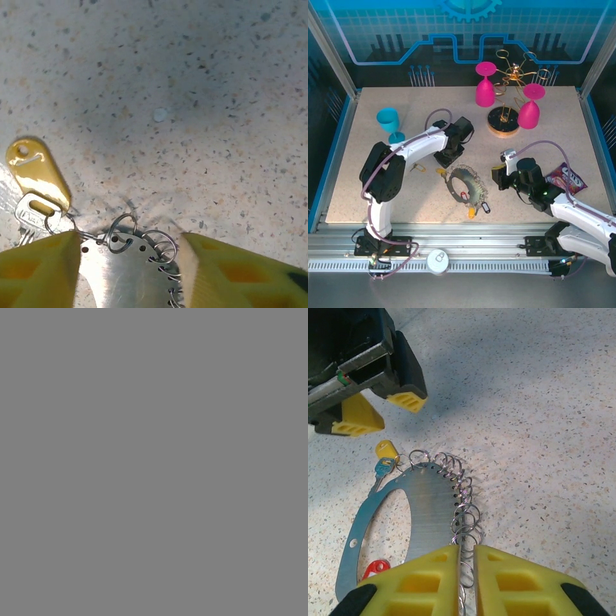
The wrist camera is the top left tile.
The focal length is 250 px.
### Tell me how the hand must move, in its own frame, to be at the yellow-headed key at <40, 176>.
4.9 cm left; 0.0 cm up; 4.7 cm forward

